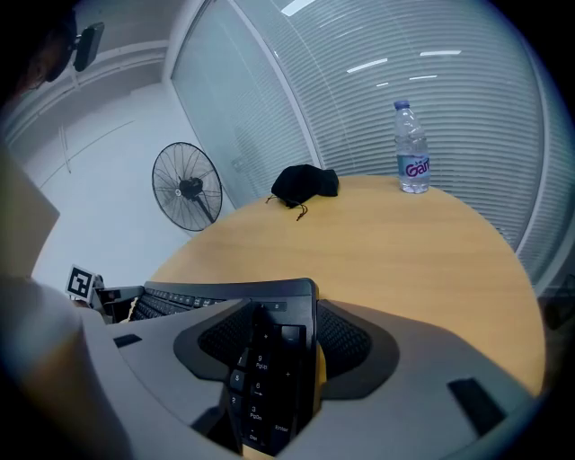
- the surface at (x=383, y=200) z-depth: 24.0 cm
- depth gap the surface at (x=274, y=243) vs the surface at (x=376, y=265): 12.8 cm
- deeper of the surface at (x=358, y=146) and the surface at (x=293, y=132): The surface at (x=293, y=132)
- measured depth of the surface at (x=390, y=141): 38.8 cm
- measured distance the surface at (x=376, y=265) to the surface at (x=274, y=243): 18.4 cm
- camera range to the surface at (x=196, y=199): 102.5 cm
